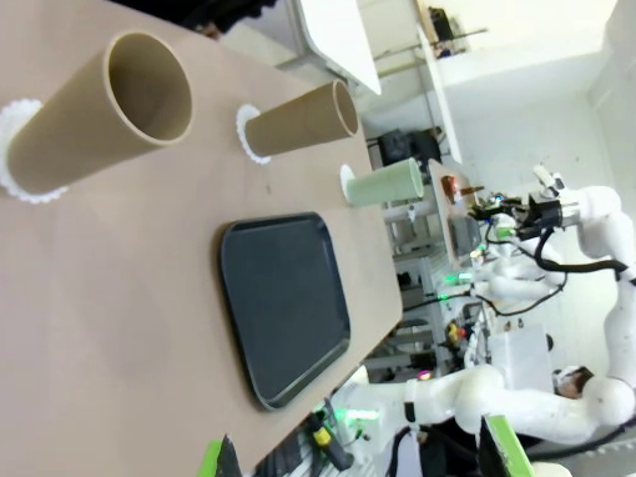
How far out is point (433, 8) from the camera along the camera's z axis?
4601 millimetres

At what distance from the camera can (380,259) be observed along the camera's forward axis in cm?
114.5

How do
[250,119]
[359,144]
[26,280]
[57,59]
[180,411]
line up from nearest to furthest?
[26,280] → [57,59] → [180,411] → [250,119] → [359,144]

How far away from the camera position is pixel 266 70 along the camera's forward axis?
0.780 metres

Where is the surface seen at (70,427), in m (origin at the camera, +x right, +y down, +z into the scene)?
(-0.211, 0.155, 0.321)

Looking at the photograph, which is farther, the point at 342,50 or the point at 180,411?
the point at 342,50

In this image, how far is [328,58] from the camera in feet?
3.812

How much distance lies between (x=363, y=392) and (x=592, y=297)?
396.1 cm

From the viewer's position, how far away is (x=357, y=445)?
3.457 ft

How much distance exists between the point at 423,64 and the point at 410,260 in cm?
210.3

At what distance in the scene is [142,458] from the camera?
381 millimetres

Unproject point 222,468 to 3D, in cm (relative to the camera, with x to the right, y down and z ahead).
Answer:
(-2.6, 6.0, 10.7)

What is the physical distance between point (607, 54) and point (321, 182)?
3.972 meters

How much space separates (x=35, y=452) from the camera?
28.4cm

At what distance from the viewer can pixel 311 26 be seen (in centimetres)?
108.8

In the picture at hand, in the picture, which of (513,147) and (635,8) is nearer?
(635,8)

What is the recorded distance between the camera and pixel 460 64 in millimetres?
3789

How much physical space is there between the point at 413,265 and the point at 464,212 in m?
0.446

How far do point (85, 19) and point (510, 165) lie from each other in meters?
4.794

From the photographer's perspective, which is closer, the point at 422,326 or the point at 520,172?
the point at 422,326

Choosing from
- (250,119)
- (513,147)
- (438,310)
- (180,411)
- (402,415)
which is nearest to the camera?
(180,411)

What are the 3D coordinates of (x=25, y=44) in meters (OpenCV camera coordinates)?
(-0.277, -0.188, 0.342)

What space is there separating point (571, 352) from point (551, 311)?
519mm
